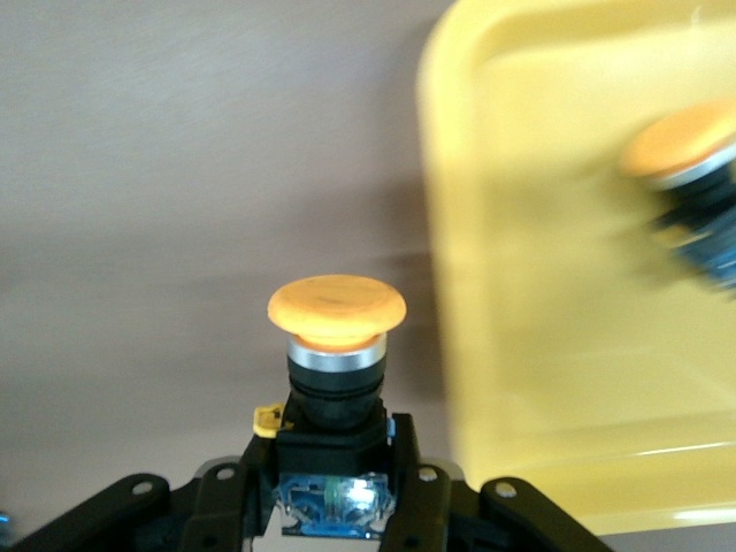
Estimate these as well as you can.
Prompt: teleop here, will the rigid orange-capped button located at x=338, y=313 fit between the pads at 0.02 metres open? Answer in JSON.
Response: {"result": false}

